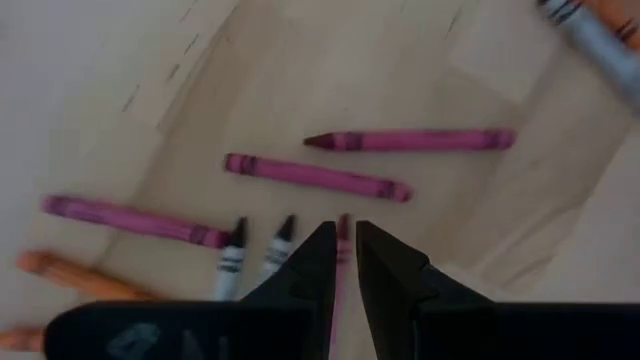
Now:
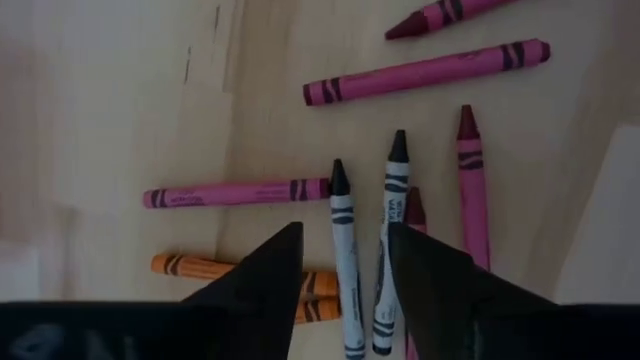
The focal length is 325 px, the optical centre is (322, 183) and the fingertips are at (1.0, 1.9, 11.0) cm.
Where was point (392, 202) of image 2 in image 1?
[268, 271]
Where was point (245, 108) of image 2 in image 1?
[171, 152]
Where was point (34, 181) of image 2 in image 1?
out of view
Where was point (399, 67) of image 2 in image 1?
[305, 167]
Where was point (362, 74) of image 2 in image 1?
[275, 162]
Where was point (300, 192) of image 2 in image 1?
[199, 238]
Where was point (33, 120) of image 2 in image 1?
out of view
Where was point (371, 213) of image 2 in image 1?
[252, 270]
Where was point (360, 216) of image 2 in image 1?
[245, 269]
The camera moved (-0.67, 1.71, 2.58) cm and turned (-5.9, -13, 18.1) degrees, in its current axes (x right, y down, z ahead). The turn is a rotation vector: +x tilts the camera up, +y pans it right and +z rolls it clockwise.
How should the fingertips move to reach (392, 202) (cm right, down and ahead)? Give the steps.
Match in image 1: (268, 271)
Lens distortion: small
Corrected for the turn = (268, 271) rotated by (5.9, 13, -18.1) degrees = (366, 237)
Parallax in y = 237 - 202 = 35 px
Pixels from centre = 237 - 183 = 54 px
Depth = (focal length * move down - pixels from centre * move ahead) / parallax = (325 * 1.71 - 54 * 2.58) / 35 = (555.75 - 139.32) / 35 = 416.43 / 35 = 11.9 cm
Right of the camera = (x - centre x) * depth / focal length = (392 - 322) * 11.9 / 325 = 2.6 cm
Down from the camera = (y - centre y) * depth / focal length = (202 - 183) * 11.9 / 325 = 0.7 cm
Offset = (right, down, depth) - fingertips = (2.6, 0.7, 11.9) - (1.0, 1.9, 11.0) = (1.6, -1.2, 0.9) cm
Between the fingers? maybe
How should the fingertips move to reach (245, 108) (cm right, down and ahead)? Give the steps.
Match in image 1: (171, 152)
Lens distortion: small
Corrected for the turn = (171, 152) rotated by (5.9, 13, -18.1) degrees = (245, 156)
Parallax in y = 156 - 108 = 48 px
Pixels from centre = 156 - 183 = -27 px
Depth = (focal length * move down - pixels from centre * move ahead) / parallax = (325 * 1.71 - (-27) * 2.58) / 48 = (555.75 - (-69.66)) / 48 = 625.41 / 48 = 13.0 cm
Right of the camera = (x - centre x) * depth / focal length = (245 - 322) * 13.0 / 325 = -3.1 cm
Down from the camera = (y - centre y) * depth / focal length = (108 - 183) * 13.0 / 325 = -3.0 cm
Offset = (right, down, depth) - fingertips = (-3.1, -3.0, 13.0) - (1.0, 1.9, 11.0) = (-4.1, -4.9, 2.0) cm
Between the fingers? no
